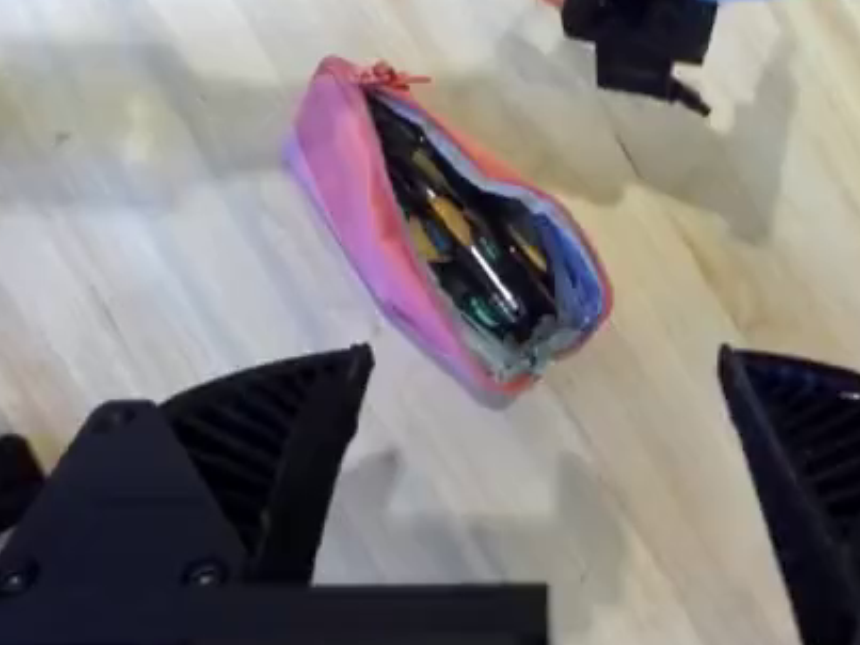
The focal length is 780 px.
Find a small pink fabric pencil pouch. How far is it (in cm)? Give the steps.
Pixel: (474, 261)
Endpoints: (303, 101), (571, 351)
Span in the image = sqrt((571 - 303)**2 + (351 - 101)**2) = 367 px
Actual span ~ 21.8 cm
Distance = focal length * actual span / span in the image = 780 * 21.8 / 367 = 46.3 cm
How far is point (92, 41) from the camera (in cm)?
48.0
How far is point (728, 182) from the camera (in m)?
0.563
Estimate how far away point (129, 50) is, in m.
0.484
